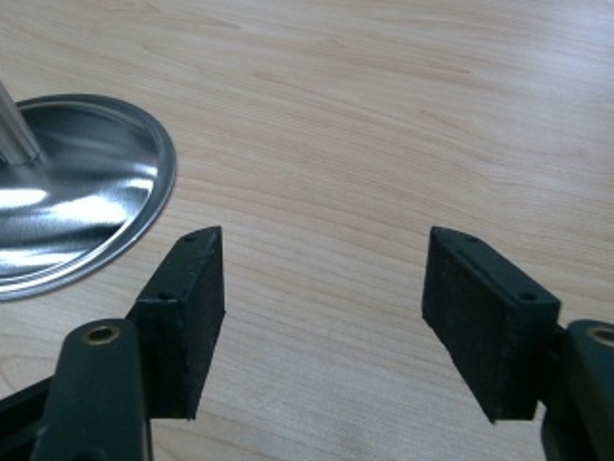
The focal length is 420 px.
Of the point at (x=165, y=279) and the point at (x=106, y=281), is the latter farther from the camera?
Answer:
Yes
how far is it the point at (x=106, y=281) to the point at (x=263, y=352)
(in centimetres)
Answer:
8.0
Depth estimate for the point at (x=240, y=244), please. (in centimetres)
Answer:
20.2
Is the point at (x=292, y=262) at less than 49 centimeters from the camera?
Answer:
Yes
Compared with the point at (x=139, y=360), is the point at (x=263, y=352) farther from the camera?
Answer:
Yes
So is the point at (x=480, y=218) further from the camera than 50 centimeters, would you say?
Answer:
No
How far from the point at (x=139, y=360) is the point at (x=240, y=244), in centimetres?
Answer:
14.1
